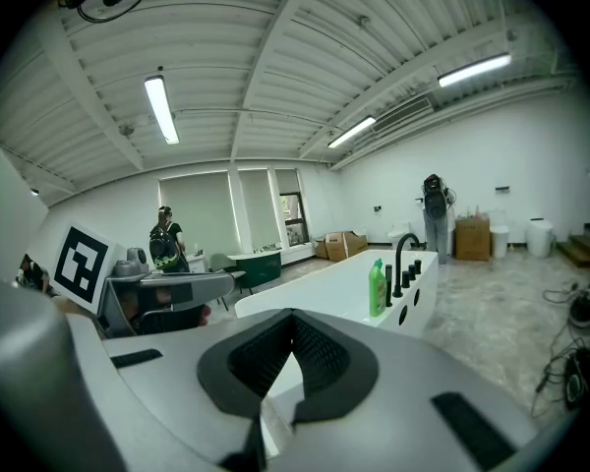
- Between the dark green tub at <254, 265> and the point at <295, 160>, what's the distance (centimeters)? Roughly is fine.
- 298 cm
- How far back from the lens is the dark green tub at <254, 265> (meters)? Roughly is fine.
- The dark green tub at <254, 265> sits about 2.46 m away.
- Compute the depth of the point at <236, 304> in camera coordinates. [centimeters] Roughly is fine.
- 86 cm from the camera.
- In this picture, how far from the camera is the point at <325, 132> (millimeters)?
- Depth: 2559 mm.
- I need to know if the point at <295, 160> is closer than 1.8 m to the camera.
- no
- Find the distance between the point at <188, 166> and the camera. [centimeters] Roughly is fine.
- It's about 261 cm away.
